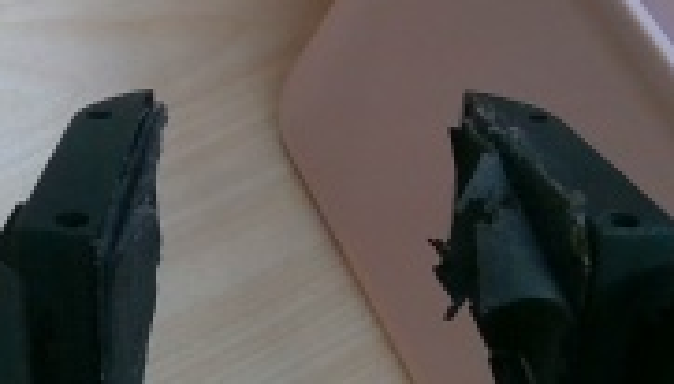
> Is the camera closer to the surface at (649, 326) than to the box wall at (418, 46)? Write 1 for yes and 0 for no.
1
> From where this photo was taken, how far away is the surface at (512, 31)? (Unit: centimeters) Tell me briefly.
It's 14.9 centimetres away.
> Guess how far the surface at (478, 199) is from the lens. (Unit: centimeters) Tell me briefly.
Estimated at 9.4 centimetres.
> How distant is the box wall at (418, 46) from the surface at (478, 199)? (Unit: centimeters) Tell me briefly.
Just about 8.5 centimetres.
